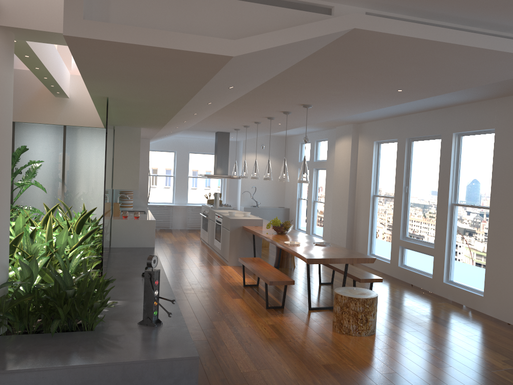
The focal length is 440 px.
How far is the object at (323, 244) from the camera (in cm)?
609.0
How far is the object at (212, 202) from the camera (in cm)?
1051.4
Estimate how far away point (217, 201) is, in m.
9.548
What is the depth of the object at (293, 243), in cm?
601.4
